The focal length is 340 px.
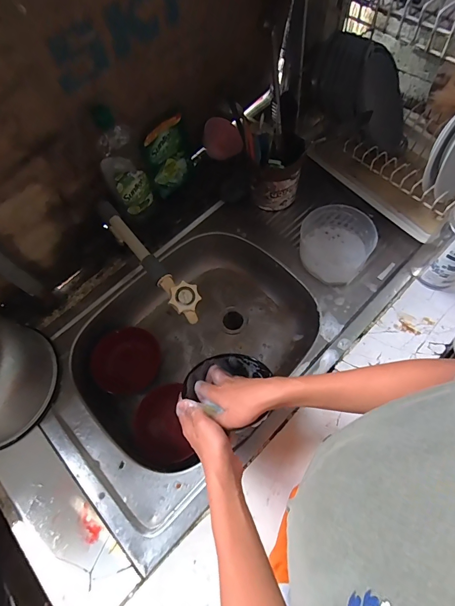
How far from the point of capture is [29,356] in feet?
1.937

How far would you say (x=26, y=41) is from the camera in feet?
1.391

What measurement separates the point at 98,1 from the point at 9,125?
20.1cm

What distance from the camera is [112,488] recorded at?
558 millimetres

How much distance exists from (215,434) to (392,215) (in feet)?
1.860

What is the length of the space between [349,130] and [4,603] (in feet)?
3.665

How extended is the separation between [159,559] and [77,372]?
348mm

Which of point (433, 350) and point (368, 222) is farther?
point (368, 222)

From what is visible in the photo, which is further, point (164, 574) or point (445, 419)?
point (164, 574)

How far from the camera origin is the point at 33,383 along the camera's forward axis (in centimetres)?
59.1

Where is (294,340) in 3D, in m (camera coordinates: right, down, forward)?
(0.151, 0.083, 0.759)

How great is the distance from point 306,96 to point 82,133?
0.533m

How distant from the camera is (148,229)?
2.506 feet

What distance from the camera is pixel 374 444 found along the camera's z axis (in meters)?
0.265

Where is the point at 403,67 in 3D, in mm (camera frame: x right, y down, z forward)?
(450, -600, 867)

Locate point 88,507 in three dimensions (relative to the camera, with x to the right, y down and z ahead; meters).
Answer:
(-0.225, 0.332, 0.551)

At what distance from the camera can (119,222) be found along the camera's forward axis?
2.061 ft

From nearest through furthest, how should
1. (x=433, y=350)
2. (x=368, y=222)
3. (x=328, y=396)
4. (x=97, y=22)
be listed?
1. (x=328, y=396)
2. (x=97, y=22)
3. (x=433, y=350)
4. (x=368, y=222)

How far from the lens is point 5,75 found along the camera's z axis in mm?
432

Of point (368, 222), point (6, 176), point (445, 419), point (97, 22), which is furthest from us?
point (368, 222)

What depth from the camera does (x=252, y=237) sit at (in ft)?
2.498

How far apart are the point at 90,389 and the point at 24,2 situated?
1.913 ft

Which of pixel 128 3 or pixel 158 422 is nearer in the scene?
pixel 128 3
